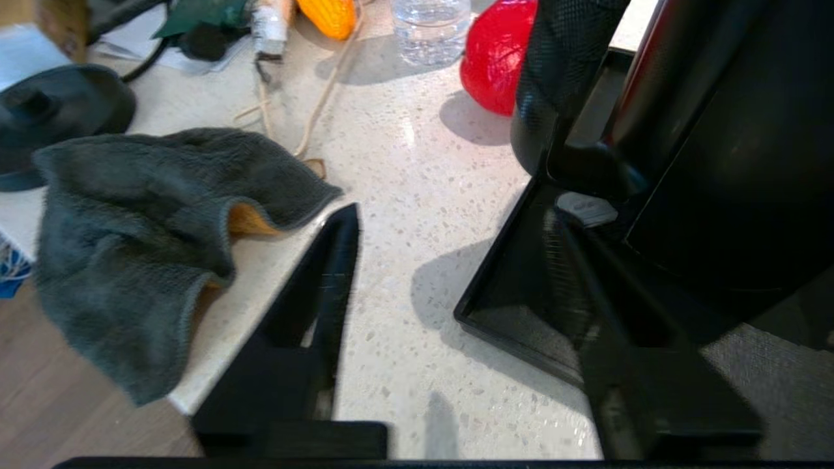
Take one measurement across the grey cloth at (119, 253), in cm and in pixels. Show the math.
True size ≈ 16.1 cm
Edge pixels: (57, 326), (227, 127)
Size in pixels = √((227 - 57)² + (326 - 127)²) = 262 px
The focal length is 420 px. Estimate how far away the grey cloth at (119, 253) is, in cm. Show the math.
Depth = focal length × true size / size in pixels = 420 × 16.1 / 262 = 25.8 cm
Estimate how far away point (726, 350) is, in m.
0.202
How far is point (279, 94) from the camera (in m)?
0.350
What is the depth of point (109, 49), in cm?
41.8
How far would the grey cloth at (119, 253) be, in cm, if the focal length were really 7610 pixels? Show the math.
Depth = focal length × true size / size in pixels = 7610 × 16.1 / 262 = 467.6 cm
